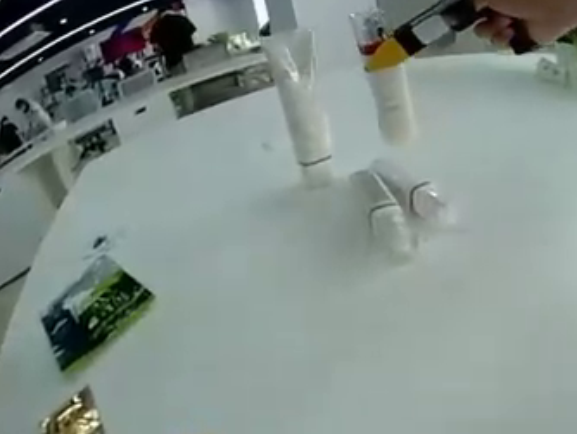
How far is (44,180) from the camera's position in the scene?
240.7cm

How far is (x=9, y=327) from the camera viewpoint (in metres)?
0.370

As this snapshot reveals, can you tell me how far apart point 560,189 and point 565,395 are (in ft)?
0.891

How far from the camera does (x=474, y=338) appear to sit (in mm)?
209

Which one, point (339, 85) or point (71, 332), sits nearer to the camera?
point (71, 332)

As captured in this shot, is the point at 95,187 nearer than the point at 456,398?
No

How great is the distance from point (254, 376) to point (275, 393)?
0.073 feet

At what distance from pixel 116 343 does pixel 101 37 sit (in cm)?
573.3

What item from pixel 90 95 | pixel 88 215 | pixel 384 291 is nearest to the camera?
pixel 384 291

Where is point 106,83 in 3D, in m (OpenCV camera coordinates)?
(-2.451, -1.901, 4.298)

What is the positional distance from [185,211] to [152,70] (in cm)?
368.6

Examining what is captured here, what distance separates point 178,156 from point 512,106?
667 mm

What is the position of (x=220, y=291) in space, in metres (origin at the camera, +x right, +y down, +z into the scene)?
(-0.061, 0.064, 0.315)

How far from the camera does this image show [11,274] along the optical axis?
2.298 meters

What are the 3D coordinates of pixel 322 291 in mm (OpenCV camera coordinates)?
(27, 59, 283)

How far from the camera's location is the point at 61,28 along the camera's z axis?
4.423 meters

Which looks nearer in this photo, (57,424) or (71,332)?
(57,424)

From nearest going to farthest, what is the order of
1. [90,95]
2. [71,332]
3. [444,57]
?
1. [71,332]
2. [444,57]
3. [90,95]

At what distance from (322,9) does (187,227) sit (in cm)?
264.5

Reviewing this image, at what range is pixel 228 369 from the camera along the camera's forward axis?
23.8cm

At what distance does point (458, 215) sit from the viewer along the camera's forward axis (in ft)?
1.079

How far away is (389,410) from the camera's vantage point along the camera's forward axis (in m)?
0.183

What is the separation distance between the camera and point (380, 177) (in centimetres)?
37.2
